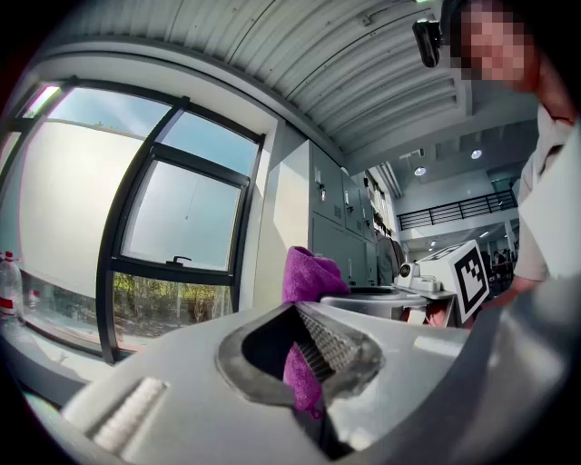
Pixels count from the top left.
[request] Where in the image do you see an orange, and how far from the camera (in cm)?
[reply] not found
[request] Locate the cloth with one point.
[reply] (309, 273)
